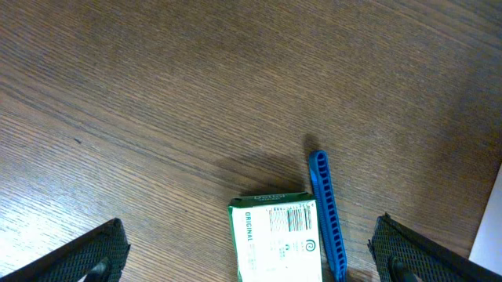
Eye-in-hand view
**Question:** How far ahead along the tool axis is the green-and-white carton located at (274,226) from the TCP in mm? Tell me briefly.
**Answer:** Approx. 45 millimeters.

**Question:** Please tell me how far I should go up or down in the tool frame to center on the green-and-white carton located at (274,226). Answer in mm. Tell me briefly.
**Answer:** Move the gripper 42 millimeters down.

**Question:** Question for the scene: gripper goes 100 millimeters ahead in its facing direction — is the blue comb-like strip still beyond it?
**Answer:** no

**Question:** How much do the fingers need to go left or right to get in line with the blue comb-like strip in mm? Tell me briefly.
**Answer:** Should be 46 millimeters to the right.

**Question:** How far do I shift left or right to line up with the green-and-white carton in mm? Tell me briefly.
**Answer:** Roughly 15 millimeters to the right.

